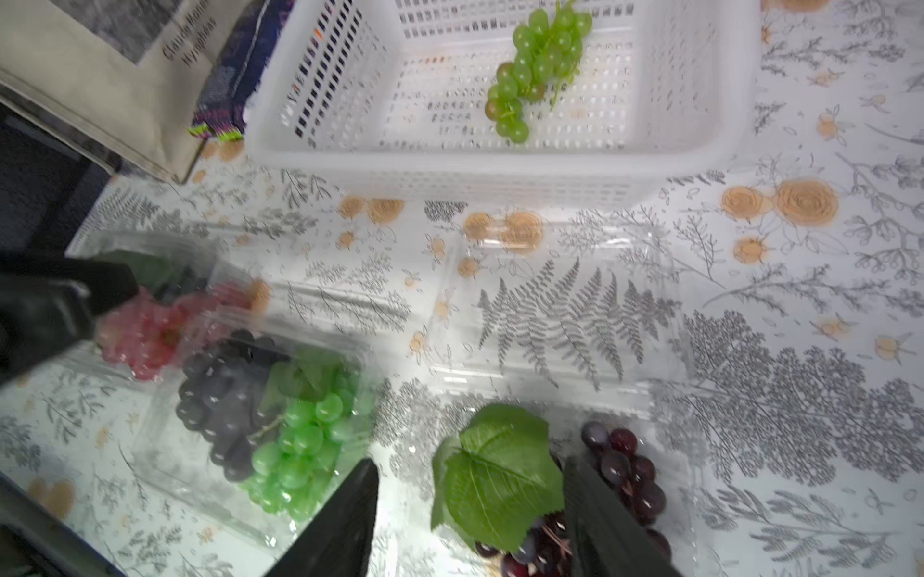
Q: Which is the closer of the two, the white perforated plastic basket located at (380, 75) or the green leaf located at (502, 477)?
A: the green leaf
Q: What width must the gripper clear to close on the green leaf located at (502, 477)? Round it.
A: 7 centimeters
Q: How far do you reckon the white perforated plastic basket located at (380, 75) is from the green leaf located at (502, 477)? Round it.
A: 40 centimeters
